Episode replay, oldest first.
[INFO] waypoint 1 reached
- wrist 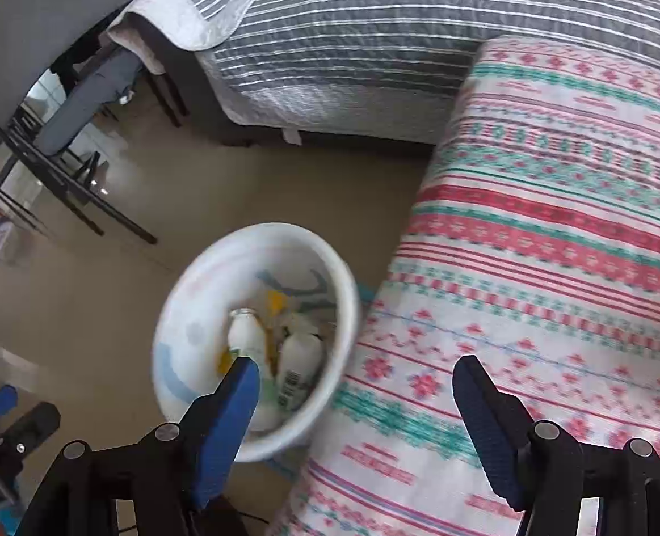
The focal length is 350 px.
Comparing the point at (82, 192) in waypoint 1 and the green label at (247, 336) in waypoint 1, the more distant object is the point at (82, 192) in waypoint 1.
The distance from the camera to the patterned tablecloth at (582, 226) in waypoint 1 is 17.3 centimetres.
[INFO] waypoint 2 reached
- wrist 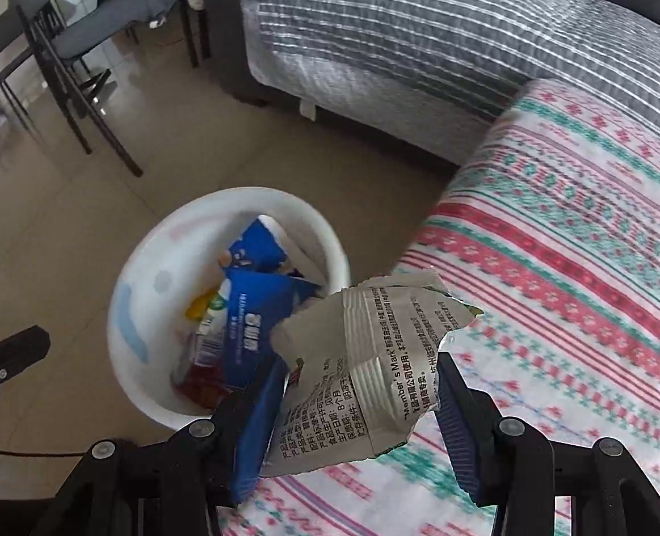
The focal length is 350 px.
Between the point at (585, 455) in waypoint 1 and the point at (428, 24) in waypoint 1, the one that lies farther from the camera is the point at (428, 24) in waypoint 1.
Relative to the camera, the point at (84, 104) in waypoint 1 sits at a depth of 59.2 centimetres.
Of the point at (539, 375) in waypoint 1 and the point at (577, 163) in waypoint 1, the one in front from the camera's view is the point at (539, 375) in waypoint 1.
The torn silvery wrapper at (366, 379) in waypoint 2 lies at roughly 10.6 centimetres from the camera.
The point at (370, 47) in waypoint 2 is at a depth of 44.9 centimetres.
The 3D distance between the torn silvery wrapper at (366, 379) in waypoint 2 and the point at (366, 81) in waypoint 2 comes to 53.0 centimetres.
